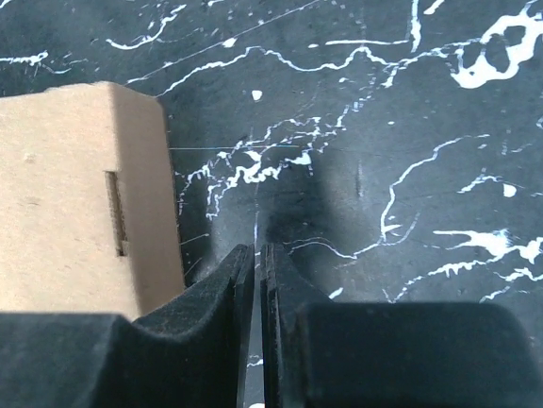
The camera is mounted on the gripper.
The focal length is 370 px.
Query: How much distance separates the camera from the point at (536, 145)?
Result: 16.8 centimetres from the camera.
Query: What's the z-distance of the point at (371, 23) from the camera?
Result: It's 16.7 centimetres away.
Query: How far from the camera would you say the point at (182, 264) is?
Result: I'd say 18.4 centimetres.
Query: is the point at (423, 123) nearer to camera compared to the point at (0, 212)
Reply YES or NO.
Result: NO
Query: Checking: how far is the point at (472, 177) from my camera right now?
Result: 17.1 centimetres from the camera.
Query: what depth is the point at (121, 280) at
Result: It's 13.2 centimetres away.
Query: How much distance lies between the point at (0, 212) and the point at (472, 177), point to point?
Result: Looks like 19.8 centimetres.
